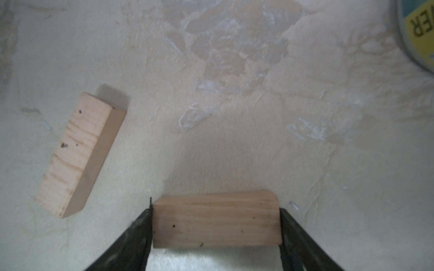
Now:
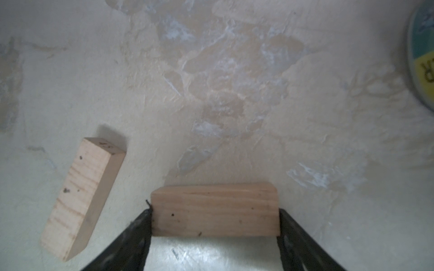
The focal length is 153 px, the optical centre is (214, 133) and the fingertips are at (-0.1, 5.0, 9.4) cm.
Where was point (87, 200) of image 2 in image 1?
[86, 154]
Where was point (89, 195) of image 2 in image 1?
[88, 149]
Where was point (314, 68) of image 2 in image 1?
[312, 28]
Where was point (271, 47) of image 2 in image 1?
[272, 9]
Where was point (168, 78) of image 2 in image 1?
[170, 38]
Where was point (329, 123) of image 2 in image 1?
[327, 80]
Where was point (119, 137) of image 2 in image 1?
[119, 97]
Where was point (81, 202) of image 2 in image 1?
[80, 157]
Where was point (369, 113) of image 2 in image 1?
[364, 70]
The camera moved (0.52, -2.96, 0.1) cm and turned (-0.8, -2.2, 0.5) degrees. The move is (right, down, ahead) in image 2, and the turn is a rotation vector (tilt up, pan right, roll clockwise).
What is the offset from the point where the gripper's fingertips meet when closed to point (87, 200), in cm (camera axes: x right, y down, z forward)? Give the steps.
Match in image 1: (86, 154)
Lens distortion: small
Without the rotation = (86, 154) rotated by (0.8, 2.2, -0.5) degrees = (96, 152)
Disparity in y = 152 − 200 = -48 px
Pixels from centre = 152 − 133 = 19 px
Depth = (focal length × move down − pixels from centre × move ahead) / disparity = (153 × (-2.96) − 19 × 0.1) / (-48) = (-452.88 − 1.9) / (-48) = -454.78 / (-48) = 9.5 cm
Right of the camera ≈ -7.9 cm
Down from the camera ≈ 3.9 cm
Offset = (right, down, depth) − fingertips = (-7.9, 3.9, 9.5) − (-0.1, 5.0, 9.4) = (-7.8, -1.1, 0.1) cm
Would the fingertips close on that exact spot? no
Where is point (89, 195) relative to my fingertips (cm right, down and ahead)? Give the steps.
Match in image 1: (88, 149)
Lens distortion: small
Without the rotation = (88, 149) rotated by (0.8, 2.2, -0.5) degrees = (98, 147)
Disparity in y = 147 − 195 = -48 px
Pixels from centre = 147 − 133 = 14 px
Depth = (focal length × move down − pixels from centre × move ahead) / disparity = (153 × (-2.96) − 14 × 0.1) / (-48) = (-452.88 − 1.4) / (-48) = -454.28 / (-48) = 9.5 cm
Right of the camera ≈ -7.8 cm
Down from the camera ≈ 3.6 cm
Offset = (right, down, depth) − fingertips = (-7.8, 3.6, 9.5) − (-0.1, 5.0, 9.4) = (-7.7, -1.4, 0.1) cm
Would the fingertips close on that exact spot? no
